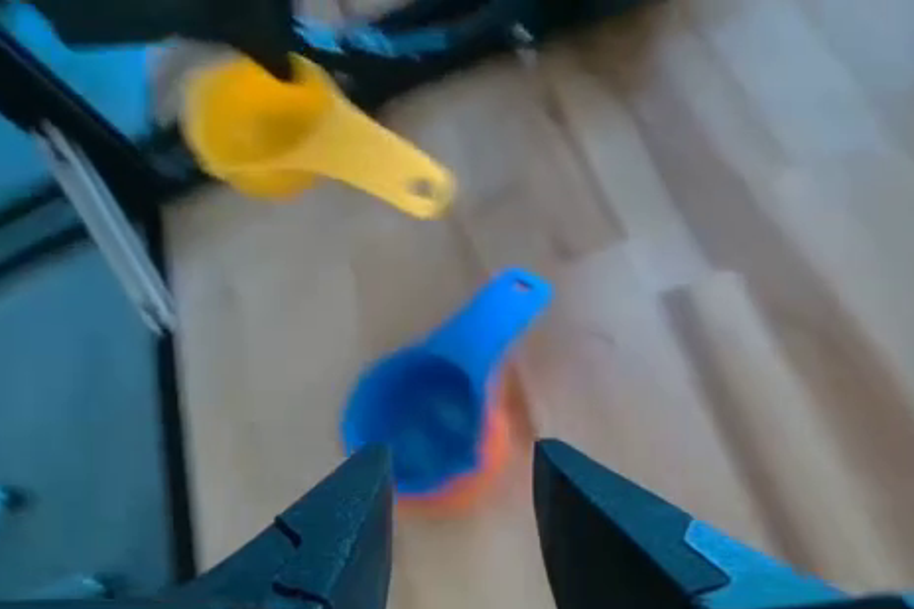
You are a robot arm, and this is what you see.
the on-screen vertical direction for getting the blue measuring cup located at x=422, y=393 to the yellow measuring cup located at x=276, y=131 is up
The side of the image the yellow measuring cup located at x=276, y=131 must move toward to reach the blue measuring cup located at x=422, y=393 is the right.
